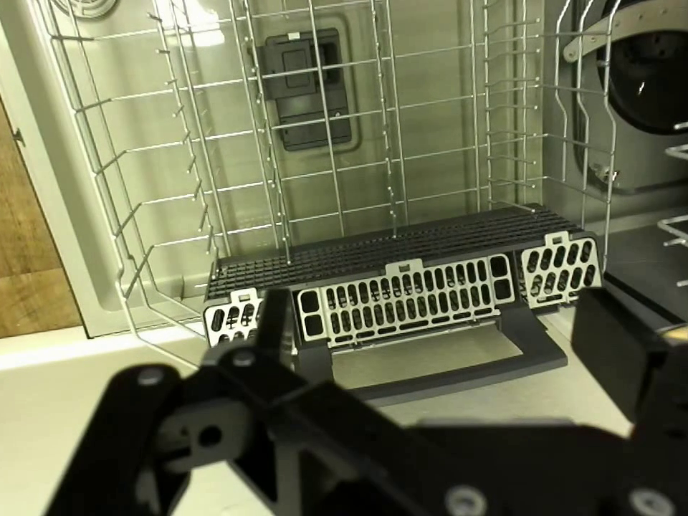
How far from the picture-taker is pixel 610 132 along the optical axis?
0.766 m

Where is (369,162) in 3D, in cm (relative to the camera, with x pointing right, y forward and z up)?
(3.6, 74.3, 13.5)

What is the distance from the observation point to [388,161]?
0.718 m

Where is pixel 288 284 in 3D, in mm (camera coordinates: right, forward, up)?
(-62, 584, -30)

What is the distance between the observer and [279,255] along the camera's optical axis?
686 millimetres

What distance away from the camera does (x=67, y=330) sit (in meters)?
0.954

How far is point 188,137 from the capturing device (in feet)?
2.266

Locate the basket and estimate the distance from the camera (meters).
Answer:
(408, 294), 0.593 meters

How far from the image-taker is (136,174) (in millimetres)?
705

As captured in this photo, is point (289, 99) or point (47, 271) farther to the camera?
point (47, 271)

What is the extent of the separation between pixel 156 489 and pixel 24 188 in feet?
3.094

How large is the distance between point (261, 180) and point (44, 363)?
498mm

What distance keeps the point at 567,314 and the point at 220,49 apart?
1.790 ft

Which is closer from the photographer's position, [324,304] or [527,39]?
[324,304]

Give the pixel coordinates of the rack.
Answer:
[337,171]

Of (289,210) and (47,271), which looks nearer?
(289,210)

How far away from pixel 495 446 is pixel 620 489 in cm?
2.2

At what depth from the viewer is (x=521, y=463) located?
0.087 meters

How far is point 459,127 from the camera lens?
743 millimetres
